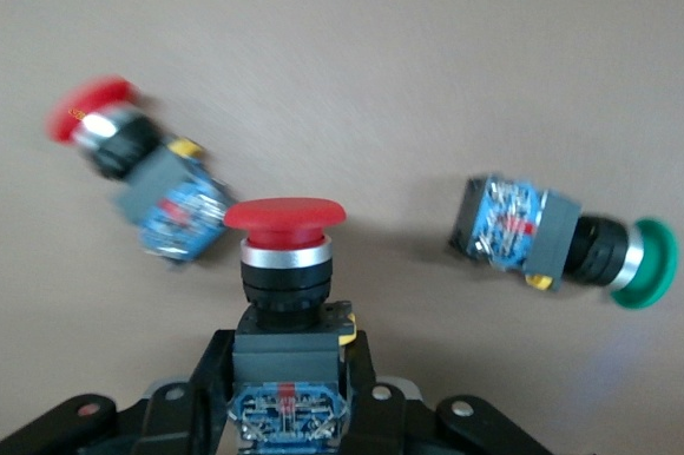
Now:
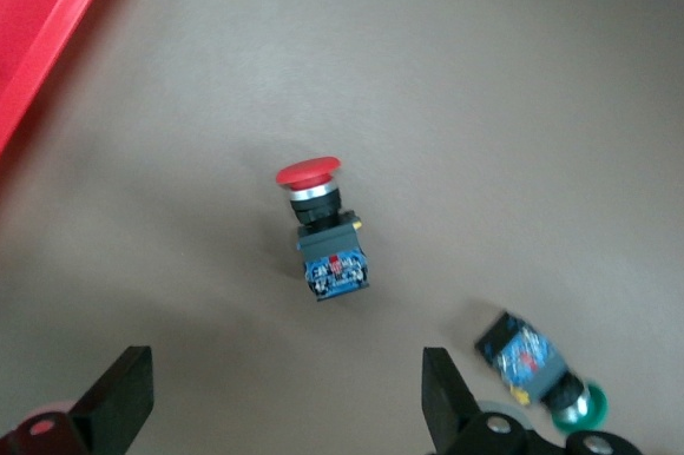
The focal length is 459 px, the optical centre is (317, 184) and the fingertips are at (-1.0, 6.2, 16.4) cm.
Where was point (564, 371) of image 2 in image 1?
[577, 216]
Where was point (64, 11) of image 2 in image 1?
out of view
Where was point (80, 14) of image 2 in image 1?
out of view
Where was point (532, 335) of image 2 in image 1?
[506, 187]
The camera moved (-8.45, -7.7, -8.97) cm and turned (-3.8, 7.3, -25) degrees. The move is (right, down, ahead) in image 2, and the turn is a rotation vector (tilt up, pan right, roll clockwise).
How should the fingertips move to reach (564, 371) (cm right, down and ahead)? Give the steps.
Same point in image 1: (577, 216)
Lens distortion: small
Corrected for the turn = (577, 216) rotated by (3.8, -7.3, 25) degrees = (476, 273)
Disparity in y = 273 − 371 = -98 px
Pixels from centre = 273 − 184 = 89 px
Depth = (focal length × move down − pixels from centre × move ahead) ÷ disparity = (459 × (-7.7) − 89 × (-8.97)) ÷ (-98) = (-3534.3 − (-798.33)) ÷ (-98) = -2735.97 ÷ (-98) = 27.9 cm
Right of the camera ≈ 15.2 cm
Down from the camera ≈ 11.6 cm
Offset = (right, down, depth) − fingertips = (15.2, 11.6, 27.9) − (-1.0, 6.2, 16.4) = (16.2, 5.4, 11.5) cm
Is that point where the fingertips would close? no
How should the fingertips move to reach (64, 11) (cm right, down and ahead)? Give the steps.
Same point in image 1: out of view, so can't triangulate
Estimated depth ≈ 23.5 cm
Right of the camera ≈ -13.1 cm
Down from the camera ≈ -9.0 cm
Offset = (right, down, depth) − fingertips = (-13.1, -9.0, 23.5) − (-1.0, 6.2, 16.4) = (-12.1, -15.2, 7.1) cm
Is that point where the fingertips would close? no
